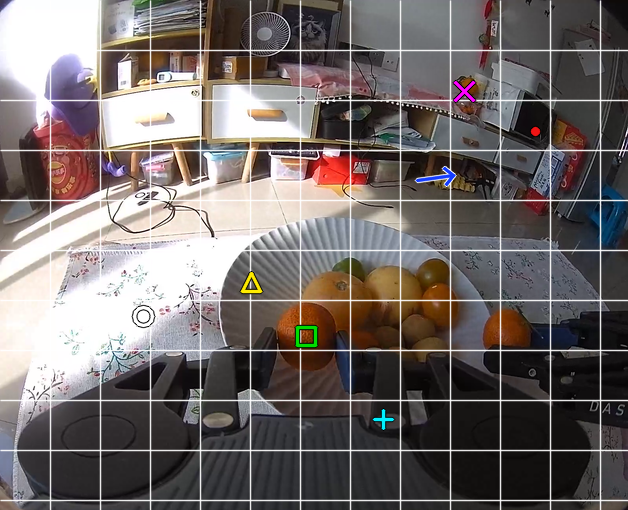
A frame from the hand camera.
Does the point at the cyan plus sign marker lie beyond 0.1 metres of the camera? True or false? False
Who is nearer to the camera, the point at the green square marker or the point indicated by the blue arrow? The closer one is the point at the green square marker.
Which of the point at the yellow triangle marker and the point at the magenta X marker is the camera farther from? The point at the magenta X marker.
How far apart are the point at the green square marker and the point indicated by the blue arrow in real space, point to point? My estimate is 1.539 metres.
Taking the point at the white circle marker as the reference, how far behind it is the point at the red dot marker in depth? I'd say 0.922 metres.
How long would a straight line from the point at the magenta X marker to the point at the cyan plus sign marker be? Looks like 1.650 metres.
